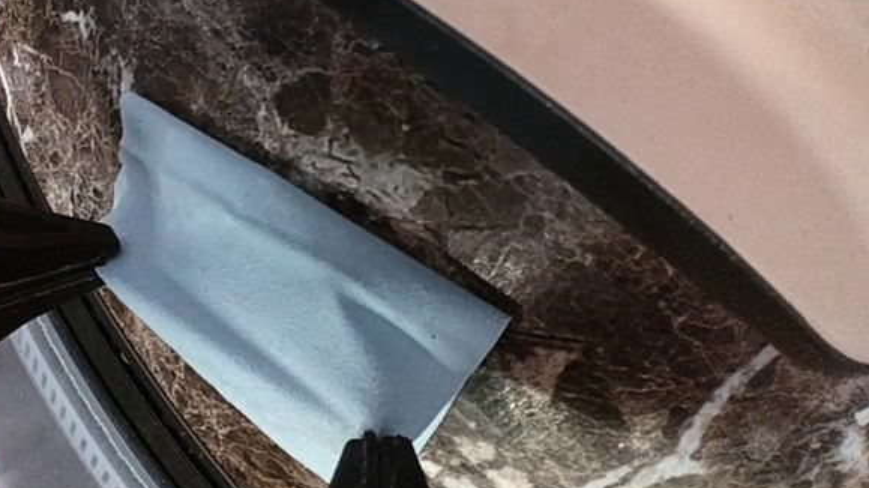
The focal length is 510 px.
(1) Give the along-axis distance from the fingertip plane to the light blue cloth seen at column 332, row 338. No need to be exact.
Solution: 3 cm.
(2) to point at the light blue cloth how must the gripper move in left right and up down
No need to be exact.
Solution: Left by 1 cm and up by 1 cm.
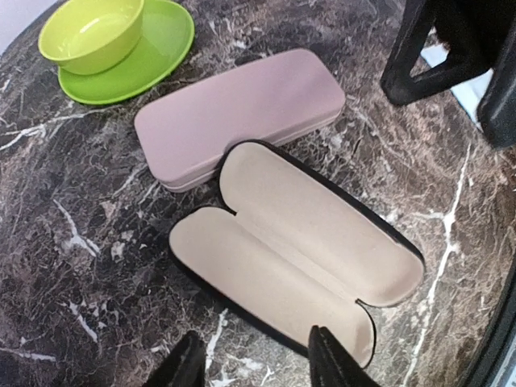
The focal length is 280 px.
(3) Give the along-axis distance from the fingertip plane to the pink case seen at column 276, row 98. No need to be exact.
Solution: 15 cm.
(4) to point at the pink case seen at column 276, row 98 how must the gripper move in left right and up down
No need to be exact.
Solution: Right by 2 cm and up by 7 cm.
